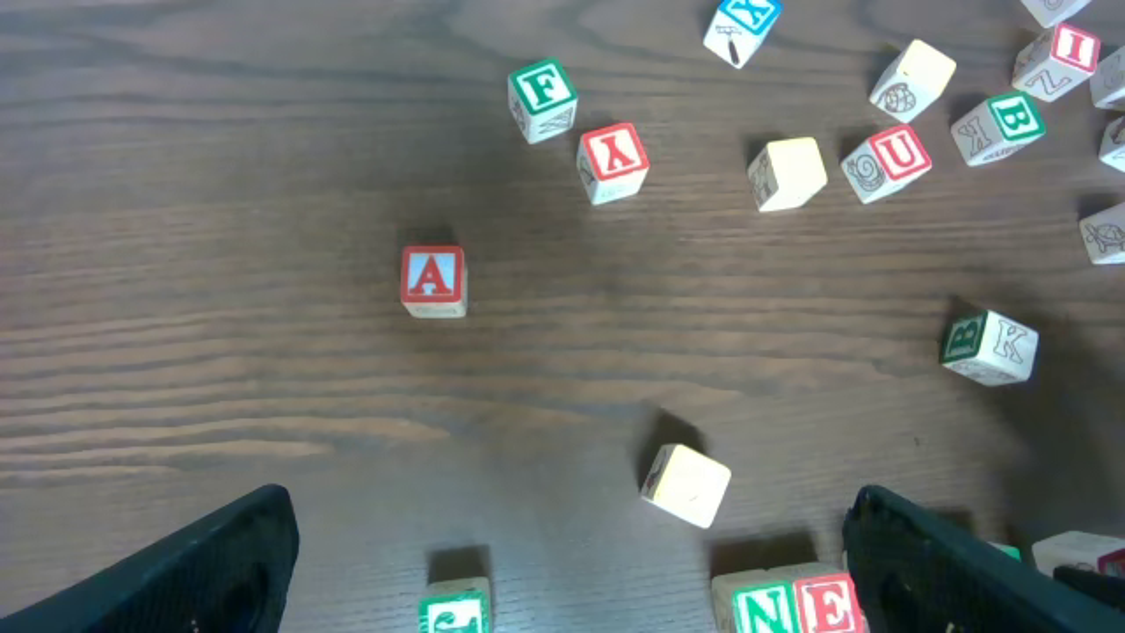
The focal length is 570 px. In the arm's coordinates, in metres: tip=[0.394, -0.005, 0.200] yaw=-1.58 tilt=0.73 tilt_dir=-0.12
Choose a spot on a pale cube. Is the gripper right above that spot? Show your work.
Pale cube: at (786, 173)
Spot straight below the gripper: (524, 490)
Gap right in the picture ≈ 0.139 m
Gap up in the picture ≈ 0.170 m
Picture right, in the arm's axes = (cos(yaw), sin(yaw)) = (cos(-1.58), sin(-1.58)) = (-0.009, -1.000)
Picture up, in the arm's axes = (-sin(yaw), cos(yaw)) = (1.000, -0.009)
Move = gap right * picture right + gap up * picture up = 0.139 * (-0.009, -1.000) + 0.170 * (1.000, -0.009) = (0.169, -0.141) m
Goal = tip + move = (0.394, -0.005) + (0.169, -0.141) = (0.563, -0.146) m
Distance to move = sqrt(0.169^2 + (-0.141)^2) = 0.220 m
Lined up (within 0.02 m)? 0.220 >= 0.02, so no
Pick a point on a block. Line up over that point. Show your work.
Block: at (916, 78)
Spot straight below the gripper: (524, 490)
Gap right in the picture ≈ 0.228 m
Gap up in the picture ≈ 0.240 m
Picture right, in the arm's axes = (cos(yaw), sin(yaw)) = (cos(-1.58), sin(-1.58)) = (-0.009, -1.000)
Picture up, in the arm's axes = (-sin(yaw), cos(yaw)) = (1.000, -0.009)
Move = gap right * picture right + gap up * picture up = 0.228 * (-0.009, -1.000) + 0.240 * (1.000, -0.009) = (0.238, -0.230) m
Goal = tip + move = (0.394, -0.005) + (0.238, -0.230) = (0.632, -0.235) m
Distance to move = sqrt(0.238^2 + (-0.230)^2) = 0.331 m
Lined up to begin with (within 0.02 m)? 0.331 >= 0.02, so no
